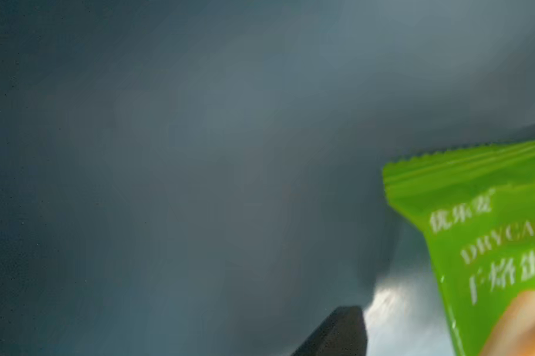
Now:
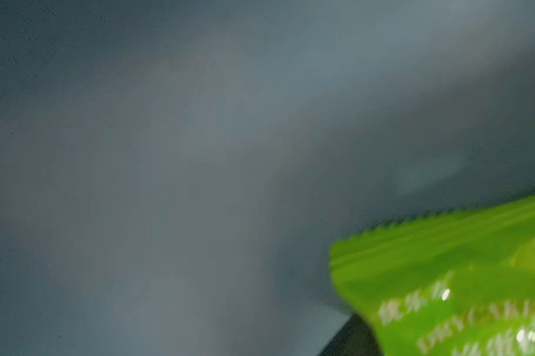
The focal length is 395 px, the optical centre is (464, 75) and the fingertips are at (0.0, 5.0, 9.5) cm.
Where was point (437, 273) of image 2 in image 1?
[479, 190]
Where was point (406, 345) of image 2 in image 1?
[451, 254]
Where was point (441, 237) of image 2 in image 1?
[481, 162]
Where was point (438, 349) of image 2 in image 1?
[479, 261]
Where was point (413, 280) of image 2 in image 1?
[458, 195]
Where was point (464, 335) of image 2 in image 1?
[502, 249]
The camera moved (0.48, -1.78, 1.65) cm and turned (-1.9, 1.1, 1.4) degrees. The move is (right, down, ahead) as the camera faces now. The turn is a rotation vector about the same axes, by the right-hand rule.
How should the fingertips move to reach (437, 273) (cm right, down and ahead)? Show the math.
Same point in image 1: (479, 190)
Lens distortion: small
With the camera's turn undone = (479, 190) rotated by (1.9, -1.1, -1.4) degrees = (474, 176)
Shift in y = 176 - 273 = -97 px
Pixels from centre = 176 - 75 = 101 px
Depth = (focal length * move down - pixels from centre * move ahead) / shift = (395 * (-1.78) - 101 * 1.65) / (-97) = (-703.1 - 166.65) / (-97) = -869.75 / (-97) = 9.0 cm
Right of the camera ~ -0.6 cm
Down from the camera ~ 4.2 cm
From the fingertips = (right, down, depth) - fingertips = (-0.6, 4.2, 9.0) - (0.0, 5.0, 9.5) = (-0.6, -0.8, -0.5) cm
Between the fingers? yes
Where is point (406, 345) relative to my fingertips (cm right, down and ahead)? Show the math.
Same point in image 1: (451, 254)
Lens distortion: small
With the camera's turn undone = (451, 254) rotated by (1.9, -1.1, -1.4) degrees = (448, 239)
Shift in y = 239 - 345 = -106 px
Pixels from centre = 239 - 75 = 164 px
Depth = (focal length * move down - pixels from centre * move ahead) / shift = (395 * (-1.78) - 164 * 1.65) / (-106) = (-703.1 - 270.6) / (-106) = -973.7 / (-106) = 9.2 cm
Right of the camera ~ -1.4 cm
Down from the camera ~ 5.9 cm
From the fingertips = (right, down, depth) - fingertips = (-1.4, 5.9, 9.2) - (0.0, 5.0, 9.5) = (-1.4, 0.9, -0.3) cm
Between the fingers? yes
